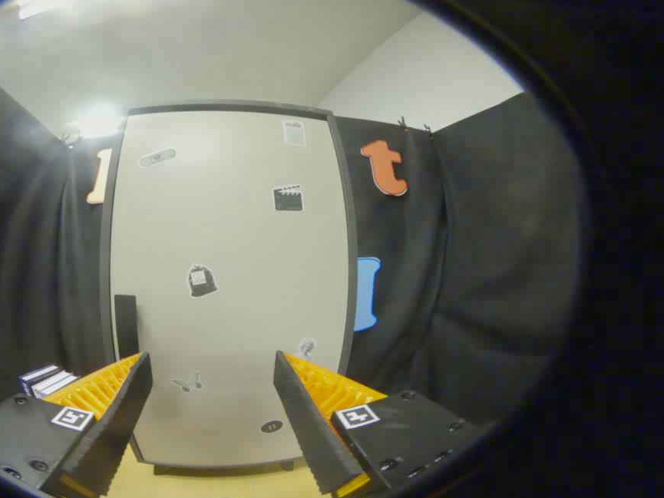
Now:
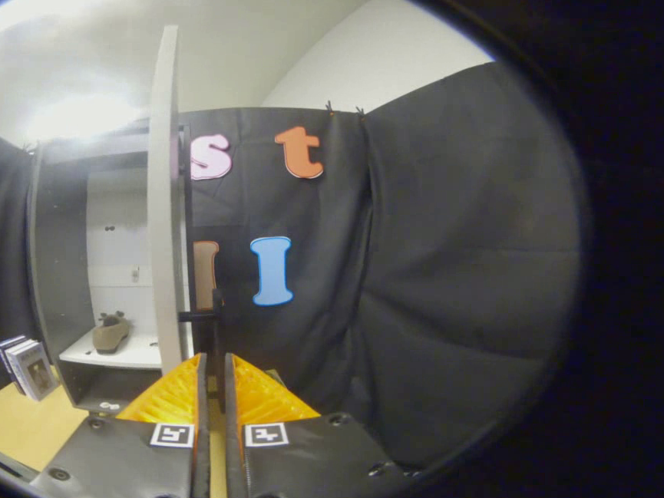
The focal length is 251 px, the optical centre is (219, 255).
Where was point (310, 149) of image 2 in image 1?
[394, 165]
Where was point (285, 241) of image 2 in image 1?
[375, 262]
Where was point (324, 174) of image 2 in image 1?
[408, 192]
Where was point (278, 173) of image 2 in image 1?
[366, 188]
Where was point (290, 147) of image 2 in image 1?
[376, 162]
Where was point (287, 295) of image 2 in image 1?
[372, 319]
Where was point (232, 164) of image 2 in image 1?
hidden
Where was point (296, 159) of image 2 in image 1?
[383, 175]
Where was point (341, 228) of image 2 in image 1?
[424, 248]
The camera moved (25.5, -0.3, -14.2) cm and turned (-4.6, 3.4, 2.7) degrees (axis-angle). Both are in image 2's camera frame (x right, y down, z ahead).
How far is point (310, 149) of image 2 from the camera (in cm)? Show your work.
Same point in image 1: (394, 165)
Lens distortion: too large to triangulate
Depth by eye ≈ 92.3 cm
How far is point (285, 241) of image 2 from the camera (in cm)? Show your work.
Same point in image 1: (375, 262)
Lens distortion: too large to triangulate
Depth by eye ≈ 97.0 cm
